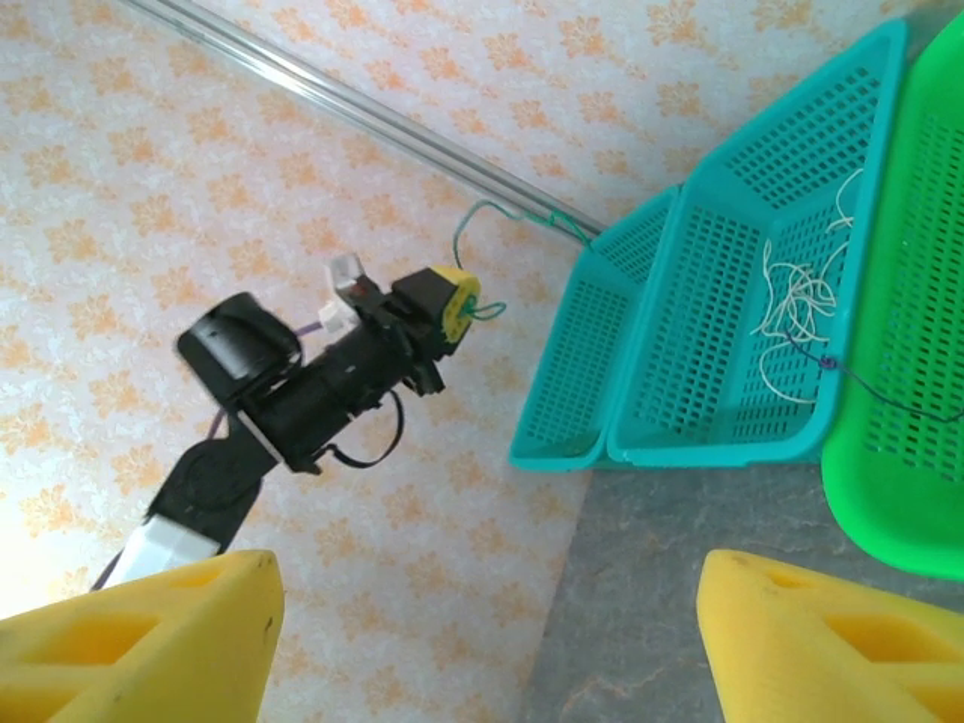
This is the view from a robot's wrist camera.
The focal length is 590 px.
lateral correction for the green plastic basket at (892,460) = right: 0.23 m
axial distance tip to the green plastic basket at (892,460) = 0.20 m
